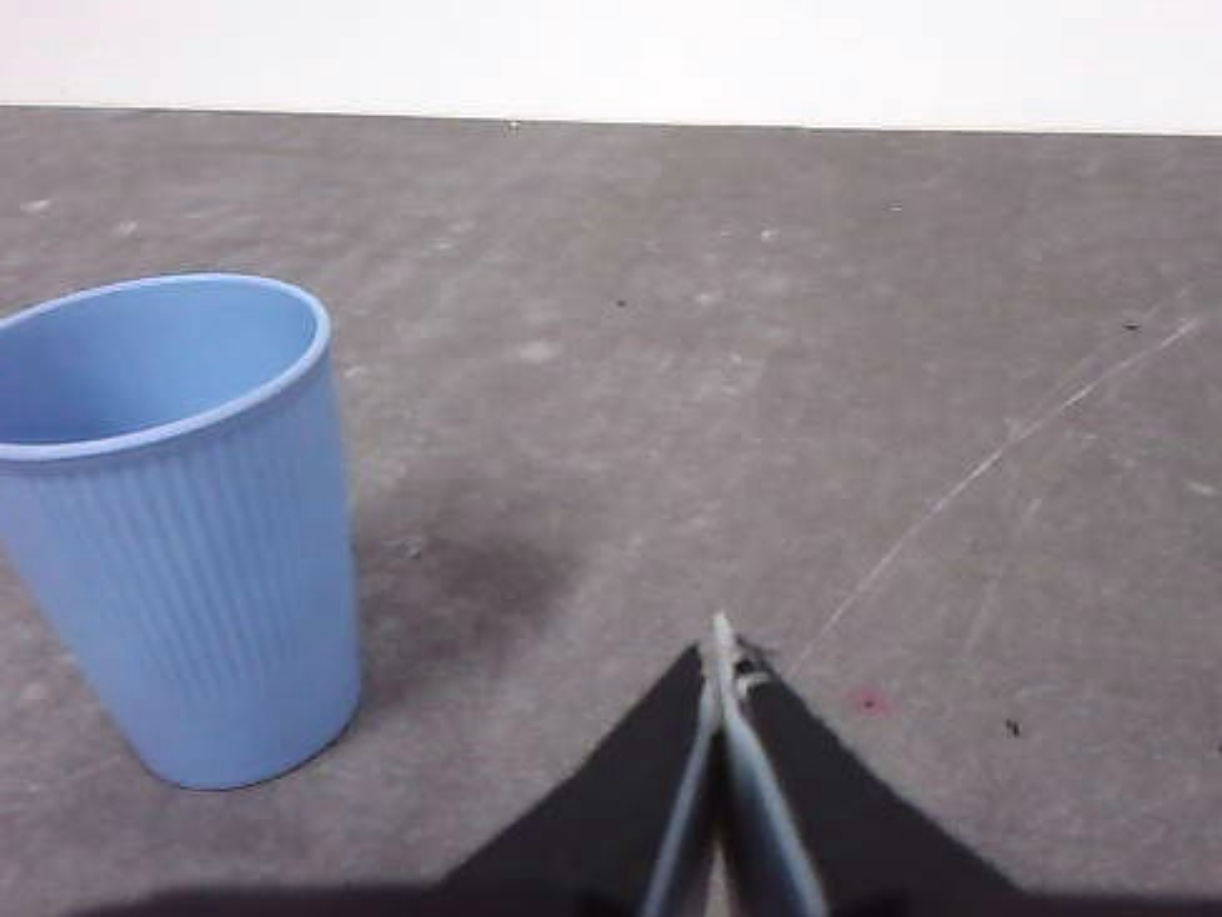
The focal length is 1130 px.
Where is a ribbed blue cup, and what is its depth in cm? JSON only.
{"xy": [231, 547], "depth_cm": 23.9}
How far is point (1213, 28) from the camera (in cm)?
65.9
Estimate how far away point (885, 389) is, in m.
0.438
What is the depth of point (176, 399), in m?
0.291
